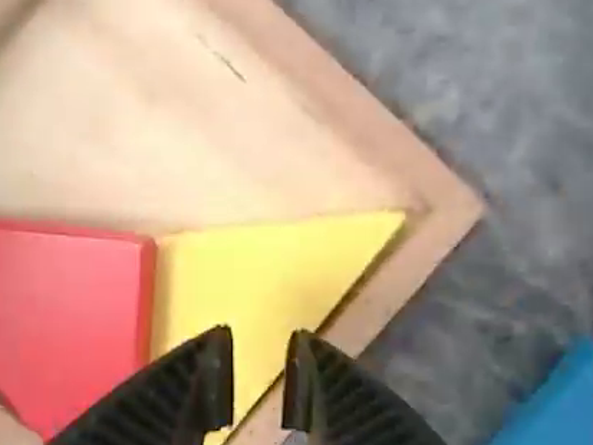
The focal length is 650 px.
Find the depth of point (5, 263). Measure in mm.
144 mm
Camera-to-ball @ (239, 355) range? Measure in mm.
can't see any ball
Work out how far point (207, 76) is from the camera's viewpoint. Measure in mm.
154 mm
